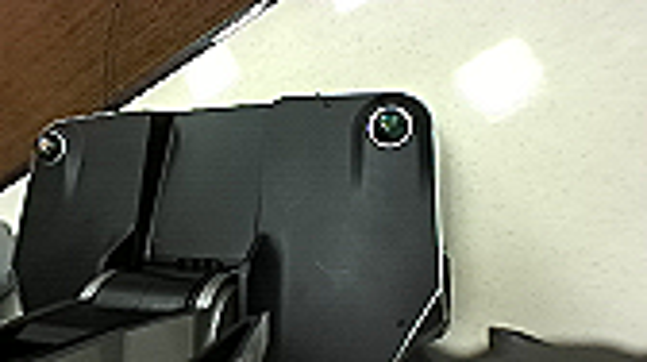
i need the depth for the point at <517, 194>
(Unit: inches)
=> about 26.0 inches
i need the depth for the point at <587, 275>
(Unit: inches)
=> about 24.5 inches
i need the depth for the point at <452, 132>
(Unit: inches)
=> about 27.4 inches
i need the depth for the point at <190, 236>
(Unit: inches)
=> about 19.9 inches
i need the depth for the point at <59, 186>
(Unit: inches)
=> about 22.0 inches
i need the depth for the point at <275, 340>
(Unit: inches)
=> about 16.6 inches
